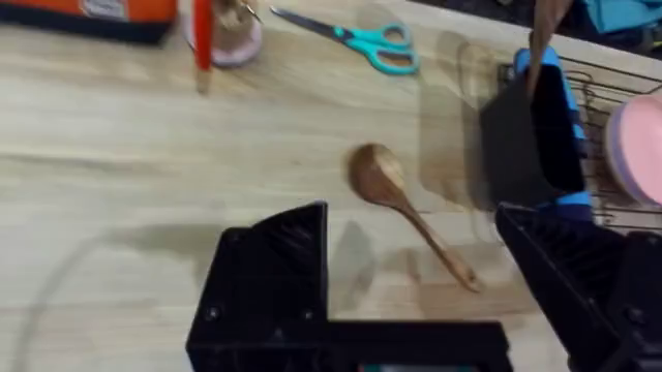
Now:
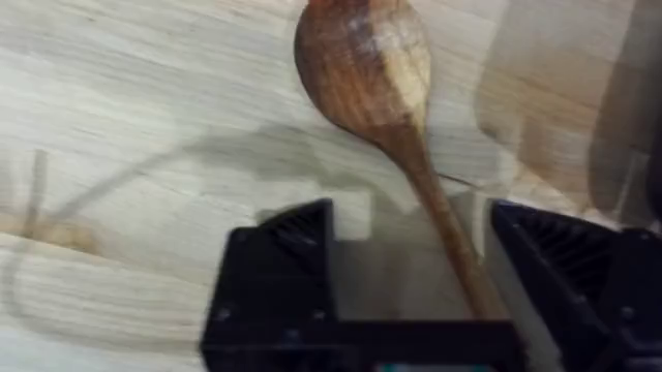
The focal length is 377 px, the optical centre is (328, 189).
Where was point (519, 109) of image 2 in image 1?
[436, 175]
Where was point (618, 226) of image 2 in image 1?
[487, 213]
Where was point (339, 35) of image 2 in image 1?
[365, 165]
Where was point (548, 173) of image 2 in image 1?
[455, 198]
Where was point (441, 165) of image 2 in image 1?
[417, 207]
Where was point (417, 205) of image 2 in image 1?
[412, 226]
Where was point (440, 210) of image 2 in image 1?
[423, 226]
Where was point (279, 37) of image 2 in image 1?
[338, 171]
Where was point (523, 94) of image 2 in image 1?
[436, 169]
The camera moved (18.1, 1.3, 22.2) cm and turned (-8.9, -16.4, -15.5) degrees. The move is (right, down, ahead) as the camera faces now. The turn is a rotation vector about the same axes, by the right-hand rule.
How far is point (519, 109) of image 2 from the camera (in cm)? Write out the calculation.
In image 1: (436, 175)
Lens distortion: small
Without the rotation = (436, 175) rotated by (8.9, 16.4, 15.5) degrees = (577, 160)
Parallax in x = 577 - 519 = 58 px
Pixels from centre = 577 - 328 = 249 px
Depth = (focal length * move right - pixels from centre * move ahead) / parallax = (377 * 18.1 - 249 * 22.2) / 58 = (6823.7 - 5527.8) / 58 = 1295.9 / 58 = 22.3 cm
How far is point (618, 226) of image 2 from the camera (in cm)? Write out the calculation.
In image 1: (487, 213)
Lens distortion: small
Without the rotation = (487, 213) rotated by (8.9, 16.4, 15.5) degrees = (626, 219)
Parallax in x = 626 - 618 = 8 px, too small to triangulate
Depth by eye ~ 22.3 cm
